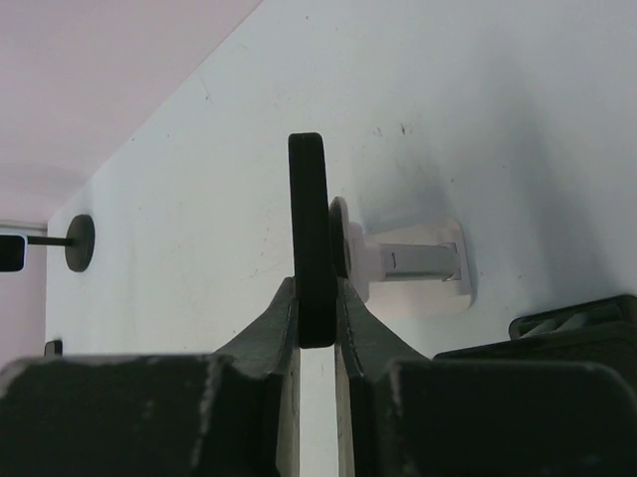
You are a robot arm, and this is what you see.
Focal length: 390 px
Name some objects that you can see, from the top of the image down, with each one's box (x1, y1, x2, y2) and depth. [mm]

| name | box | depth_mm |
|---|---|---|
| white plastic holder | [338, 198, 473, 319] | 232 |
| black round-base stand | [65, 215, 96, 272] | 720 |

